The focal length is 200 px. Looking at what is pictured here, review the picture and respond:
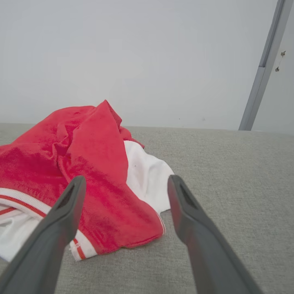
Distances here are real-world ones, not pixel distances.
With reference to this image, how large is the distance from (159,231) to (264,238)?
0.103 m

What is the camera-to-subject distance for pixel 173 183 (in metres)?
0.098

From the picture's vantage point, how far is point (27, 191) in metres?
0.170

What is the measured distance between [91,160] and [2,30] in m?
0.461

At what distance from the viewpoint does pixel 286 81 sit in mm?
557

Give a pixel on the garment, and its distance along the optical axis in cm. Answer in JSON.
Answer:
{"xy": [73, 167], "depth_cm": 18.6}

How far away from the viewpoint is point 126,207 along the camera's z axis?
17.1 centimetres

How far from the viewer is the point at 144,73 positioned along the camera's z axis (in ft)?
1.632

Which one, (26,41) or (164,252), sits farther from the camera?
(26,41)

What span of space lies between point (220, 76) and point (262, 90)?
132 mm

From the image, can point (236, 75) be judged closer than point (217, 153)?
No

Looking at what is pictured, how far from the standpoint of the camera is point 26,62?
0.459 m

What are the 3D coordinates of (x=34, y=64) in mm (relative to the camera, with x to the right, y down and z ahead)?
(-276, -203, 463)

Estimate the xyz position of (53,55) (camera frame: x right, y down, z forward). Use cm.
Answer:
(-22.4, -21.9, 45.7)

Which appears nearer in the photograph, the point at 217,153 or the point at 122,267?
the point at 122,267

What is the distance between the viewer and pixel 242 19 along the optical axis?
1.506 ft

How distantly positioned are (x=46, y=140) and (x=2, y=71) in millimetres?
396

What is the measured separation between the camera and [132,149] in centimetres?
22.6

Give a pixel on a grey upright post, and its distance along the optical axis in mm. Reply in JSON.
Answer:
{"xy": [263, 65], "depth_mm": 541}
